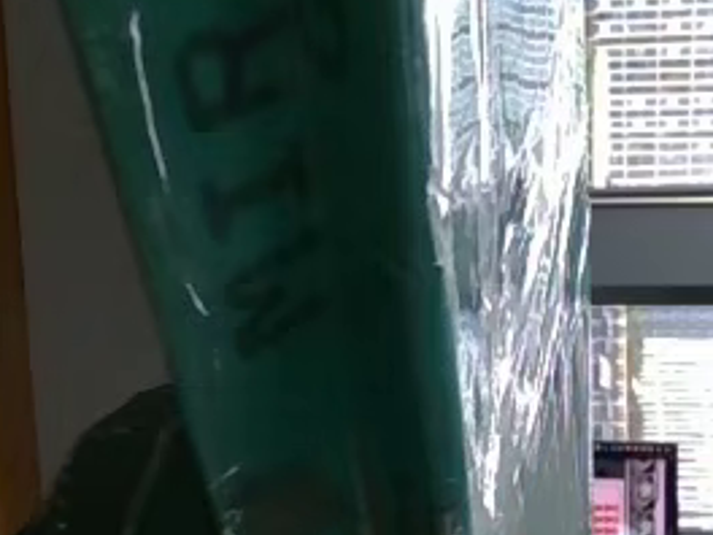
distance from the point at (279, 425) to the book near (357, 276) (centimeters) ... 1.0
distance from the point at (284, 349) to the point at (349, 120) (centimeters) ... 1.4
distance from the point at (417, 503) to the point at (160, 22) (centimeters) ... 3.3
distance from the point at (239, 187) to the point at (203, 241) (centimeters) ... 0.4
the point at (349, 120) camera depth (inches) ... 2.5
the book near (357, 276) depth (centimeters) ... 6.4
